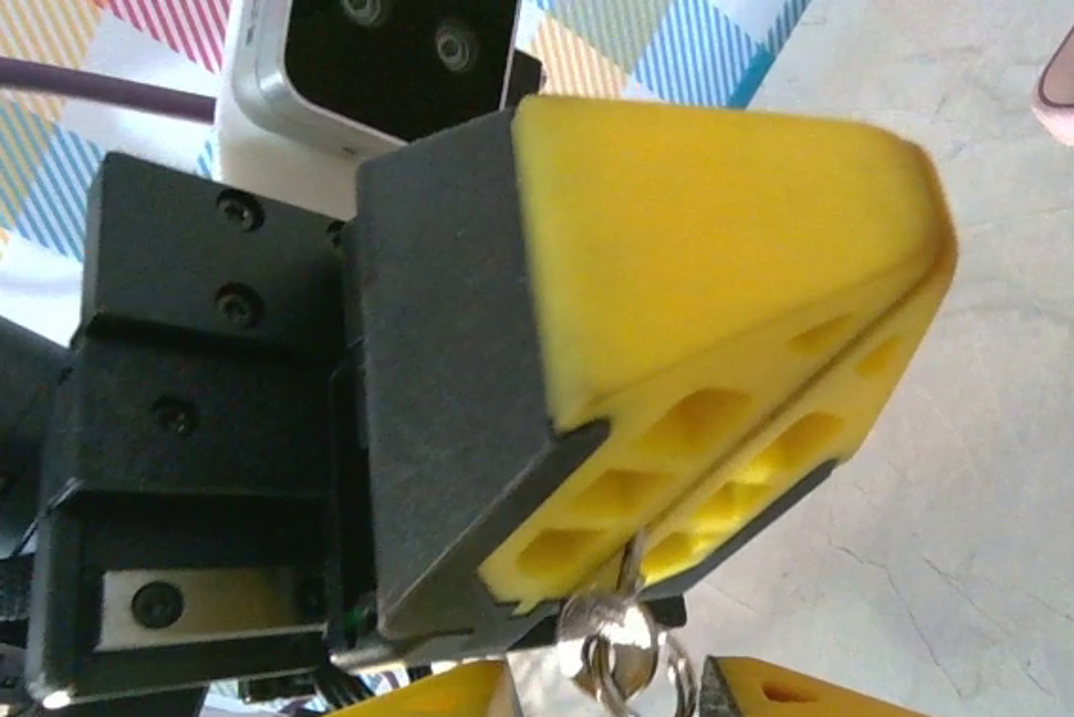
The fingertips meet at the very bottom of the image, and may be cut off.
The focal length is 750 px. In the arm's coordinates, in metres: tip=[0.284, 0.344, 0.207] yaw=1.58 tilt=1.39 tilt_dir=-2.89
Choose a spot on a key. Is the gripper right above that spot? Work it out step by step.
Key: pixel (621, 644)
Where the gripper would land: (608, 699)
Offset right in the image ≈ 0.006 m
Offset up in the image ≈ 0.004 m
Image right, in the arm's axes = (cos(yaw), sin(yaw)) = (cos(1.58), sin(1.58)) = (-0.009, 1.000)
Image up, in the arm's axes = (-sin(yaw), cos(yaw)) = (-1.000, -0.009)
Move = offset right × image right + offset up × image up = 0.006 × (-0.009, 1.000) + 0.004 × (-1.000, -0.009) = (-0.004, 0.006) m
New position = tip + move = (0.284, 0.344) + (-0.004, 0.006) = (0.280, 0.350) m
Length of the move = √((-0.004)² + 0.006²) = 0.007 m
Lined up (within 0.02 m)? 0.007 < 0.02, so yes
